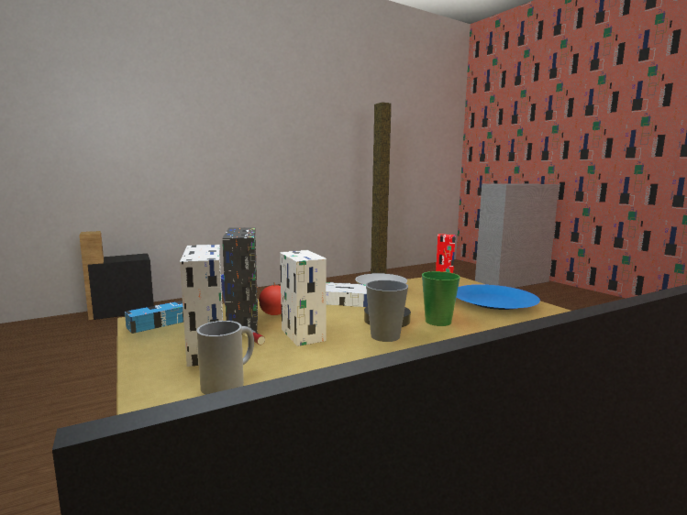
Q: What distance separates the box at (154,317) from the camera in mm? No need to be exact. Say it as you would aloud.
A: Nine hundred ten millimetres
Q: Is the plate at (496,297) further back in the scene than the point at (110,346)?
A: No
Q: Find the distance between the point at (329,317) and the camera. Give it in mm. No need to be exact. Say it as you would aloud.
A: Nine hundred ninety-six millimetres
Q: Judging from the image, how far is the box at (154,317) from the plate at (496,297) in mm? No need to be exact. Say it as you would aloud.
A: Eight hundred seventy-eight millimetres
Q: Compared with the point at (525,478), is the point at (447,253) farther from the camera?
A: Yes
